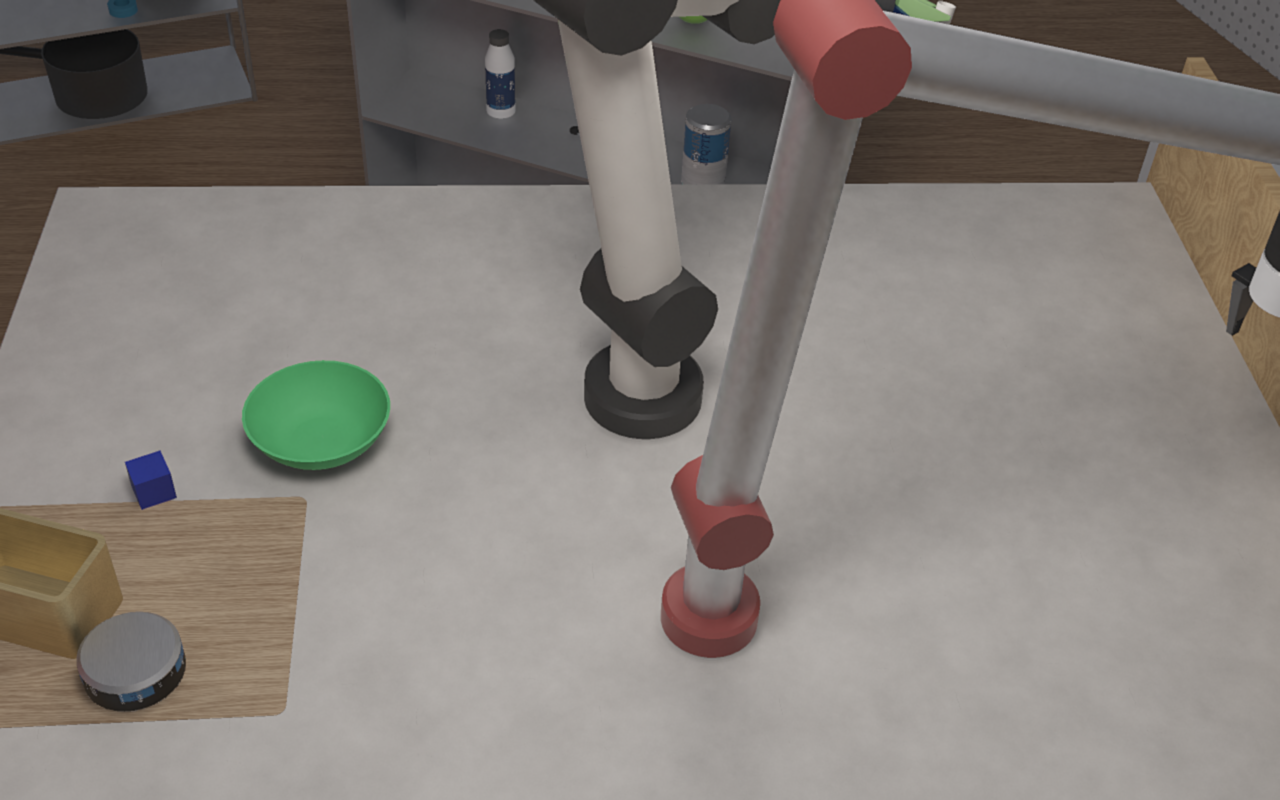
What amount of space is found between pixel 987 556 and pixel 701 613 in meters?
0.301

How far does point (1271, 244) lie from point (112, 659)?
1019 millimetres

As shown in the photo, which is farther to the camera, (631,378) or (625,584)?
(631,378)

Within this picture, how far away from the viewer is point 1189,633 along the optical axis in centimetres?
137.0

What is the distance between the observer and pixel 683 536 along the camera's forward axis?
1.429 meters

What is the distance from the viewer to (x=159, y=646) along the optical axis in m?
1.269

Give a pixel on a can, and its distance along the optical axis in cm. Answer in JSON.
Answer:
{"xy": [131, 661], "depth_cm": 125.7}

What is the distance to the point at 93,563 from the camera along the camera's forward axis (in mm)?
1280

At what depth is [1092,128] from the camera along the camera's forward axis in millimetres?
1052

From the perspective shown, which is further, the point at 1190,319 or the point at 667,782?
the point at 1190,319

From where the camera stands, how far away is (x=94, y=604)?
4.255 ft

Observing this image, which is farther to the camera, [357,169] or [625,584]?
[357,169]

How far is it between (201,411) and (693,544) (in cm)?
57.9

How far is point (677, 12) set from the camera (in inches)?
50.60

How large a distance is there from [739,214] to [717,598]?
2.115 feet

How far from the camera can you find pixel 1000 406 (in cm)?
157.8

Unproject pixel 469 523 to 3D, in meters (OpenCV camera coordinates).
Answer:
(-0.162, 0.117, 1.430)

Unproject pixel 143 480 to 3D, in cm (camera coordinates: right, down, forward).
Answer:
(-46.4, 7.5, 140.6)
